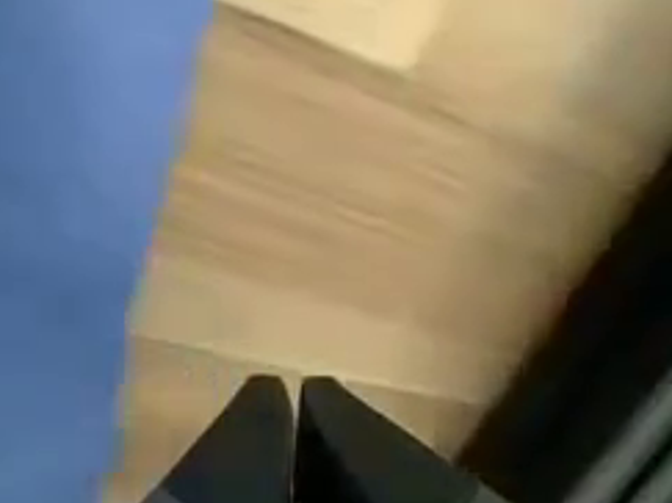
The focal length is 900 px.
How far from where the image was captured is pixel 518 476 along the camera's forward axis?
164 mm

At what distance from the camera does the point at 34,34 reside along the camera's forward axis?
3.60 inches

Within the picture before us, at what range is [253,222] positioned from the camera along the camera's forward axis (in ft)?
0.382

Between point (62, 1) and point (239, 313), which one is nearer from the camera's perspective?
point (62, 1)

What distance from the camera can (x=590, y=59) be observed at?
125mm

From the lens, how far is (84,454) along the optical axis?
12.4 centimetres

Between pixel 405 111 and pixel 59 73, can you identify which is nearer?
pixel 59 73

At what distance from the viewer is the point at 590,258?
14.5 cm

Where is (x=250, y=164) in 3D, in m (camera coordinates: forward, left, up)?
(0.112, 0.011, 0.011)

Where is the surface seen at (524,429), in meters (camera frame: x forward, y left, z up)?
(0.158, -0.031, -0.031)

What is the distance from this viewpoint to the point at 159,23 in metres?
0.097

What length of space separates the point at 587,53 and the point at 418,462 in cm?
6.7

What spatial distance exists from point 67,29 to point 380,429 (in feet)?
0.172

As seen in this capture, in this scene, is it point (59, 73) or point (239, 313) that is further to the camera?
point (239, 313)

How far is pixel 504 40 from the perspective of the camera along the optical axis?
0.117 metres

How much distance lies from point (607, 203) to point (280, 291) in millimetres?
52

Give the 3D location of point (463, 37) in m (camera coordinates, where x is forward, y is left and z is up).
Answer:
(0.115, -0.015, 0.027)

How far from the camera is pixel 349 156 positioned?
0.385 feet

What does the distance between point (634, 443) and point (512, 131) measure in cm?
6.0

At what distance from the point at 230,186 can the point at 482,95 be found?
0.116 feet

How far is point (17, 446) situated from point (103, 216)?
0.037 meters
